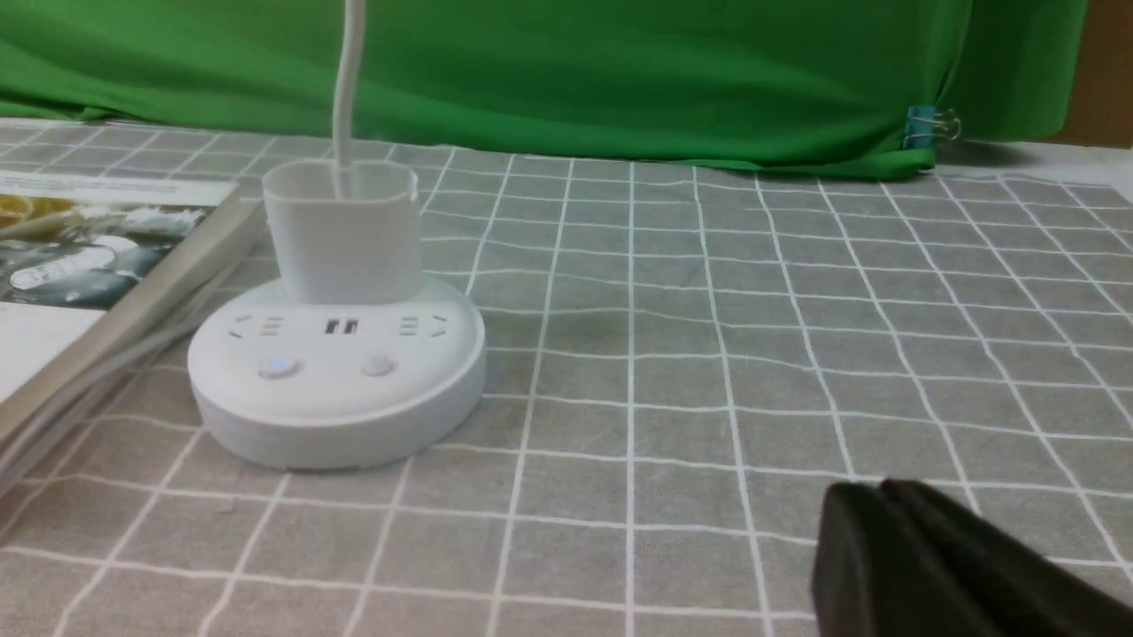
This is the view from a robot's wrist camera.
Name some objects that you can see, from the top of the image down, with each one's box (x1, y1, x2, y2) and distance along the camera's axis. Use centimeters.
1. green cloth: [0, 0, 1085, 179]; 60.6 cm
2. binder clip: [902, 105, 962, 150]; 60.6 cm
3. white round device: [188, 277, 485, 470]; 34.1 cm

